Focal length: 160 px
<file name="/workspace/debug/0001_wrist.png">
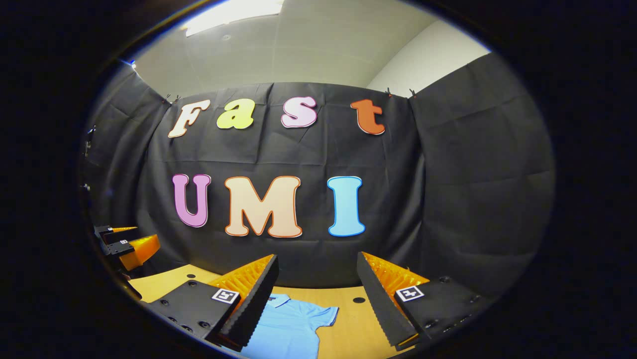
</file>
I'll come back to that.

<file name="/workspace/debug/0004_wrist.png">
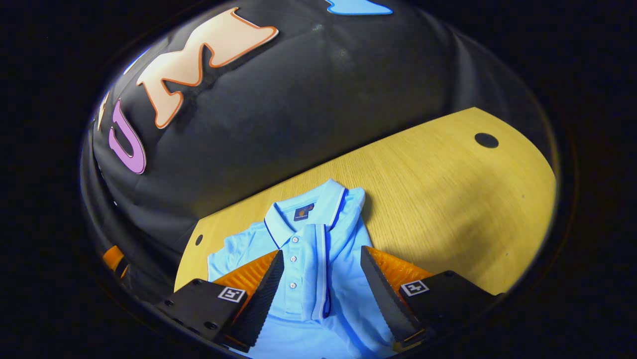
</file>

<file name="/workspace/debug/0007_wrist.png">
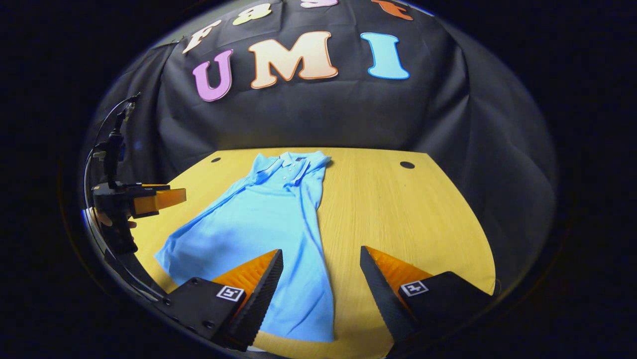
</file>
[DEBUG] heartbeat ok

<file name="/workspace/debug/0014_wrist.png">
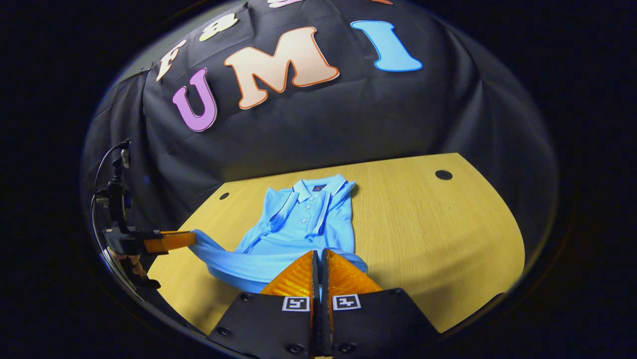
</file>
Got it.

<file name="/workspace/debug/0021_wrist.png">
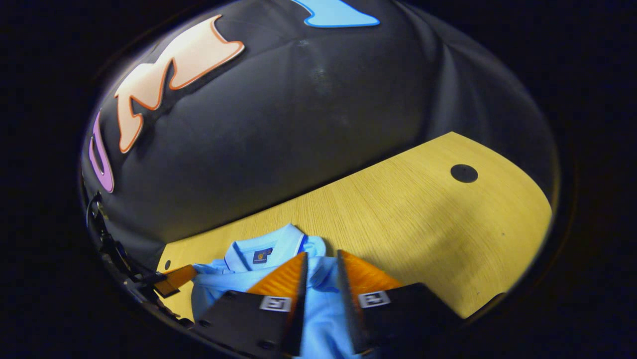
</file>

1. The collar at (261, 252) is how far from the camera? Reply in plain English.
The camera is separated from the collar at (261, 252) by 0.22m.
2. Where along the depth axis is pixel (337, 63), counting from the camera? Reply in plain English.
The depth of pixel (337, 63) is 0.19m.
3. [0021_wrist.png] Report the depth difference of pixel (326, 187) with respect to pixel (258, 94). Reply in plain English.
How much farther pixel (326, 187) is than pixel (258, 94) from the camera: 0.11m.
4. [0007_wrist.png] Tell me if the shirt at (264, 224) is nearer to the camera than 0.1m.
Nope
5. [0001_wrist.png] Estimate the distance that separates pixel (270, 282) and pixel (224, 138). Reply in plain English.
The direct distance between pixel (270, 282) and pixel (224, 138) works out to 0.83m.
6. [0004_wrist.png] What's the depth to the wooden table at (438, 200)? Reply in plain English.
From the lens, the wooden table at (438, 200) is about 0.16m away.
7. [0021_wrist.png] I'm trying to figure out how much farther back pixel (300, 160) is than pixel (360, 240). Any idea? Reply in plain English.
With pixel (360, 240) set to zero depth, pixel (300, 160) sits at 0.09m.
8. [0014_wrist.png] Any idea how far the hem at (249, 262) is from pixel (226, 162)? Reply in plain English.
The distance from the hem at (249, 262) to pixel (226, 162) is 0.61m.
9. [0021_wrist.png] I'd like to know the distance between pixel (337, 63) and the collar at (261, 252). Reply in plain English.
The distance from pixel (337, 63) to the collar at (261, 252) is 0.37m.
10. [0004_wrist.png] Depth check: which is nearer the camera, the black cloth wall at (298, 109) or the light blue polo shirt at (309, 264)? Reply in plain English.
Of the light blue polo shirt at (309, 264) and the black cloth wall at (298, 109), the one nearer the lens is the light blue polo shirt.
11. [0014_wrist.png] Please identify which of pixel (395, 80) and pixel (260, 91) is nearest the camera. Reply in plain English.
Comparing how far pixel (395, 80) and pixel (260, 91) are from the camera, the nearer is pixel (395, 80).
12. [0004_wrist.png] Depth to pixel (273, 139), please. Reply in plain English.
Seen from the camera, pixel (273, 139) lies at a depth of 0.30m.
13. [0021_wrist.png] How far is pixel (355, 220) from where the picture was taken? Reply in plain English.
The distance from the camera to pixel (355, 220) is 0.22m.
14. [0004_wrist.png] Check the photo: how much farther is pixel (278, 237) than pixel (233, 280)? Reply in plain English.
Along the optical axis, pixel (278, 237) is offset behind pixel (233, 280) by 0.16m.
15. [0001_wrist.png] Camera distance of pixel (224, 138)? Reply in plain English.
The estimated depth of pixel (224, 138) from the camera is 0.70m.
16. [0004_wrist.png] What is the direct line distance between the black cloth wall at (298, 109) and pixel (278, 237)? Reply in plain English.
Pixel (278, 237) lies at a distance from the black cloth wall at (298, 109) of about 0.25m.
